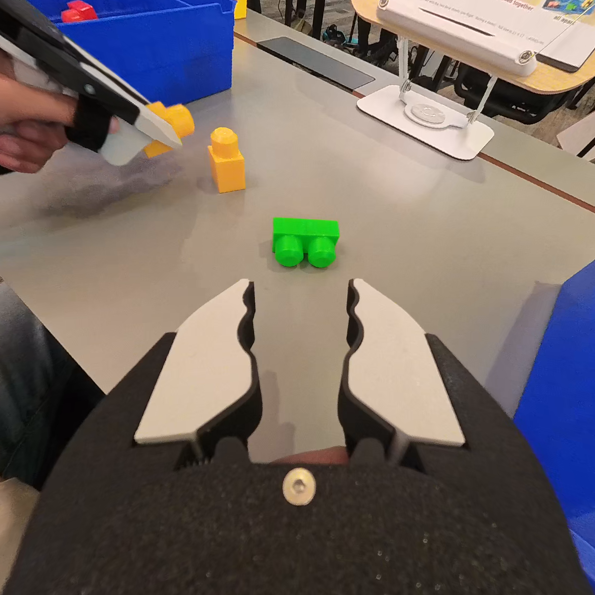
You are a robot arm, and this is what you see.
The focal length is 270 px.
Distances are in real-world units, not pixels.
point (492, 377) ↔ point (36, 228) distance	44 cm
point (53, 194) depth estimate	28 cm
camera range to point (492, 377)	23 cm
